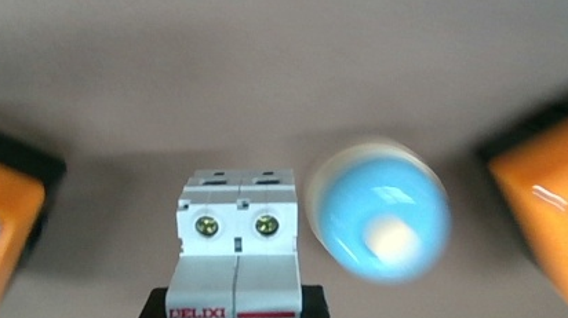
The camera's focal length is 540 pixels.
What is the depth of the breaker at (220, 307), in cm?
14.2
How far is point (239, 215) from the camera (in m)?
0.16
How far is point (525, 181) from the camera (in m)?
0.21
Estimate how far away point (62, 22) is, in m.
0.24
